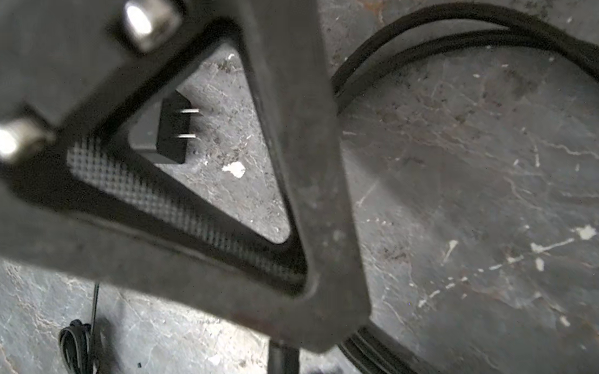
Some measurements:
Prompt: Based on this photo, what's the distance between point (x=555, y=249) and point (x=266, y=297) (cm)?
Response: 13.5 cm

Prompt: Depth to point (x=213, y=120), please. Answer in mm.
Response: 202 mm

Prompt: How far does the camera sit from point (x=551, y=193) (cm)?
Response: 15.1 cm

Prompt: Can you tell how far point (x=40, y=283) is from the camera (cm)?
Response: 21.7 cm

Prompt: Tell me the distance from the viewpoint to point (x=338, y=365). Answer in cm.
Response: 16.0 cm

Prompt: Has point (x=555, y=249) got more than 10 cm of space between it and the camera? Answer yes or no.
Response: yes

